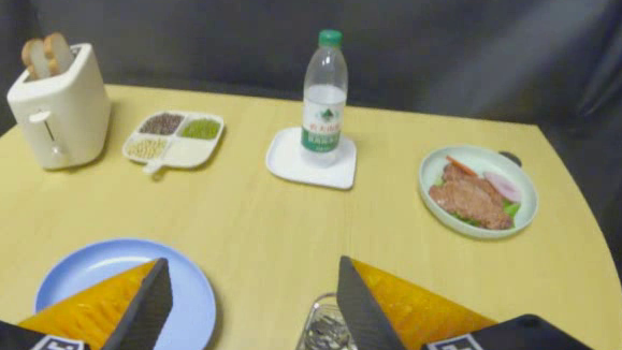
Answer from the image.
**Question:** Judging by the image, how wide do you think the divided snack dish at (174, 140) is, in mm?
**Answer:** 180 millimetres.

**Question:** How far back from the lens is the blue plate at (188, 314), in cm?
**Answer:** 31.4 centimetres.

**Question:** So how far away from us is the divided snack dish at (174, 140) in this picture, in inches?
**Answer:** 23.4 inches.

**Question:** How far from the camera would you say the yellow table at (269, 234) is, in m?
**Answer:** 0.427 metres.

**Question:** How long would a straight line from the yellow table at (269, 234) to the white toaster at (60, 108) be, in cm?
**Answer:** 37.4 centimetres.

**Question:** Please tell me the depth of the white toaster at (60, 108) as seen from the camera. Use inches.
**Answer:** 18.7 inches.

